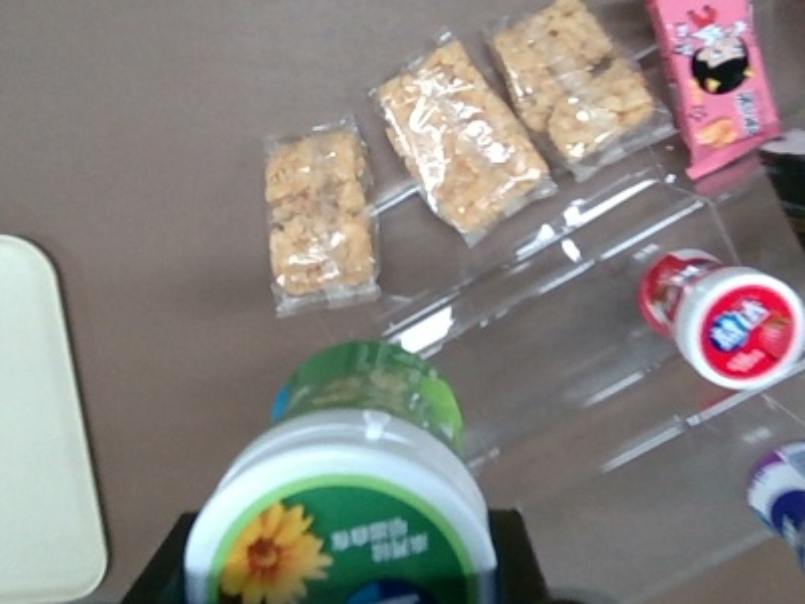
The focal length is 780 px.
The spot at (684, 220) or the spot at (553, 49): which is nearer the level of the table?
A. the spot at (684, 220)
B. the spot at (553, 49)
A. the spot at (684, 220)

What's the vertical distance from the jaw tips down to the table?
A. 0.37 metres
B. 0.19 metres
A. 0.37 metres

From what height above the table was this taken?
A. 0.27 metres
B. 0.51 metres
B. 0.51 metres

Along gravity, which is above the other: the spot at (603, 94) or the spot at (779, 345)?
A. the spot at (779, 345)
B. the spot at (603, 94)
A. the spot at (779, 345)

